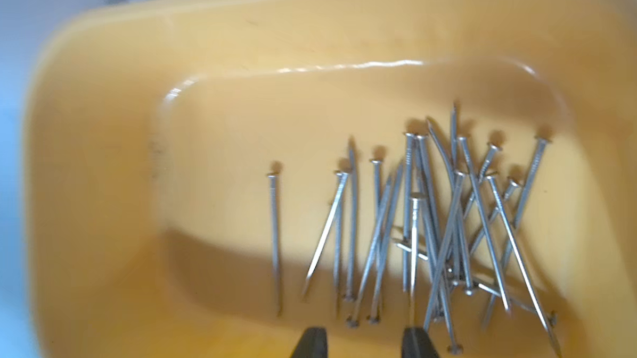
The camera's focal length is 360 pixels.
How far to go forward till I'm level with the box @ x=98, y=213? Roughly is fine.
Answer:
8 centimetres
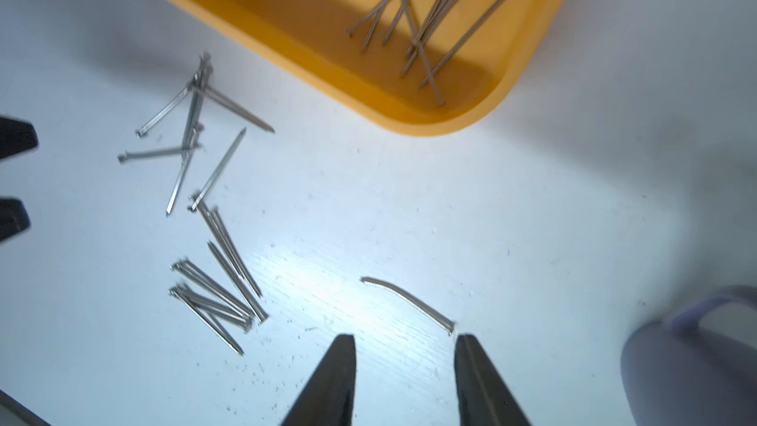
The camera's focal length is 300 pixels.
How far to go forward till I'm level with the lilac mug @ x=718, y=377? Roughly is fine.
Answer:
3 centimetres
